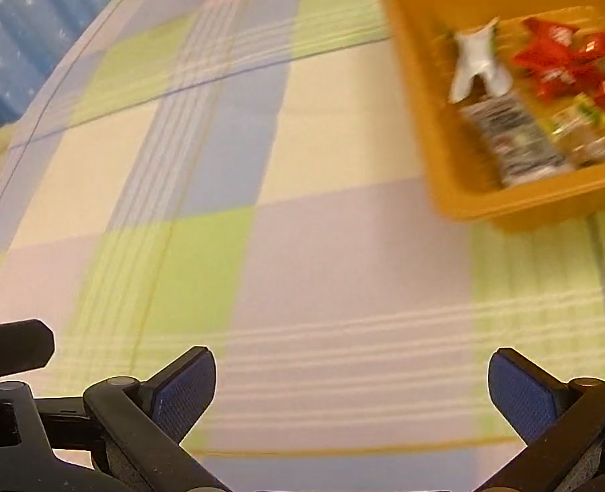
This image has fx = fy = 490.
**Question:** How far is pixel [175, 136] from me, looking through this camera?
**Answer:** The z-distance from the camera to pixel [175, 136] is 0.451 m.

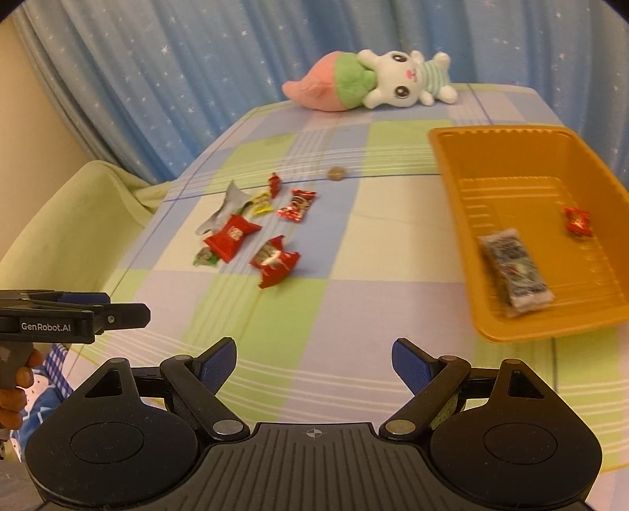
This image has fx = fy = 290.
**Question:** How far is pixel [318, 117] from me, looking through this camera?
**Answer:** The z-distance from the camera to pixel [318, 117] is 0.574 m.

